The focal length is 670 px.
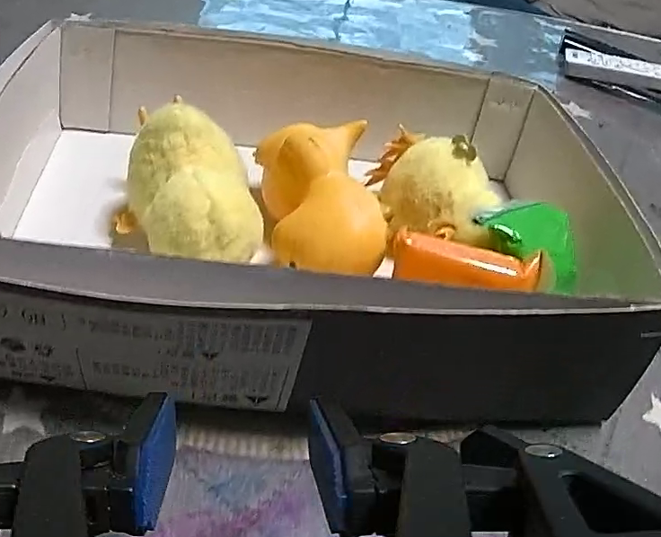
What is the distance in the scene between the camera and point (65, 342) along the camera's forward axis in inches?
8.08

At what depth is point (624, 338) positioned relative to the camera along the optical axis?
0.770ft

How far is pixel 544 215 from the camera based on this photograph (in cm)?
29.1

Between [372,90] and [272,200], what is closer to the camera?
[272,200]

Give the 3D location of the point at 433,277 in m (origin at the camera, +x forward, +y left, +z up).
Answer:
(0.262, -0.041, -0.003)

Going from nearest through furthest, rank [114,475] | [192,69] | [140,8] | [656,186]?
[114,475], [192,69], [656,186], [140,8]

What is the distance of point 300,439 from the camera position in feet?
0.81

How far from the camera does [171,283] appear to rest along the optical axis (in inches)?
7.54

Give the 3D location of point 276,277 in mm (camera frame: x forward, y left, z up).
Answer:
(199, 16, -3)

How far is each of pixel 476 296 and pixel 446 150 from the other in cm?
12.2

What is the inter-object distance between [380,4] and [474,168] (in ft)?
1.20

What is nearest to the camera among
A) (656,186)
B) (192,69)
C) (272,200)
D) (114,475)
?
(114,475)

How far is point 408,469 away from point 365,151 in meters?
0.31

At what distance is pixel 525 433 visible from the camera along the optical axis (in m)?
0.27

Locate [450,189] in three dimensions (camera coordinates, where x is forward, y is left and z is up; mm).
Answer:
(303, -56, 36)

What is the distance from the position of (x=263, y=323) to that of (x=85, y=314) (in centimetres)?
5.4

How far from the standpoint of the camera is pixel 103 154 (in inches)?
13.73

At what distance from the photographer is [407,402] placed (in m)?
0.24

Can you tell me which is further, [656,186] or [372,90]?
[656,186]

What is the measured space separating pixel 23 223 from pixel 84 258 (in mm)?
129

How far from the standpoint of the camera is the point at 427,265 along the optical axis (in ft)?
0.86

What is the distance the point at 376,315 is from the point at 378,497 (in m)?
0.10

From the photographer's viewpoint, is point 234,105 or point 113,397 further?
point 234,105
